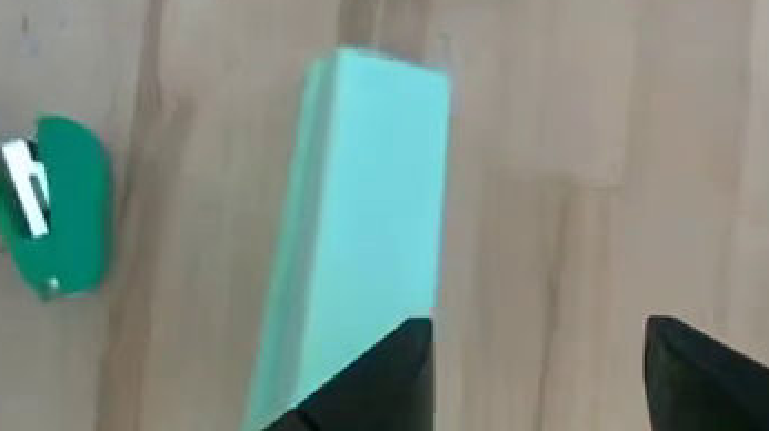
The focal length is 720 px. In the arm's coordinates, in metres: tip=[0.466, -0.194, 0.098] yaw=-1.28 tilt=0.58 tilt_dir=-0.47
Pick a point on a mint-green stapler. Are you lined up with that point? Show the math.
Mint-green stapler: at (347, 243)
Going straight down, the gripper lands at: (364, 306)
Gap right in the picture ≈ -0.016 m
Gap up in the picture ≈ 0.016 m
Picture right, in the arm's axes = (cos(yaw), sin(yaw)) = (cos(-1.28), sin(-1.28)) = (0.287, -0.958)
Picture up, in the arm's axes = (-sin(yaw), cos(yaw)) = (0.958, 0.287)
Move = gap right * picture right + gap up * picture up = -0.016 * (0.287, -0.958) + 0.016 * (0.958, 0.287) = (0.011, 0.020) m
Goal = tip + move = (0.466, -0.194) + (0.011, 0.020) = (0.477, -0.174) m
Length of the move = sqrt(0.011^2 + 0.020^2) = 0.023 m
Lined up (within 0.02 m)? 0.023 >= 0.02, so no
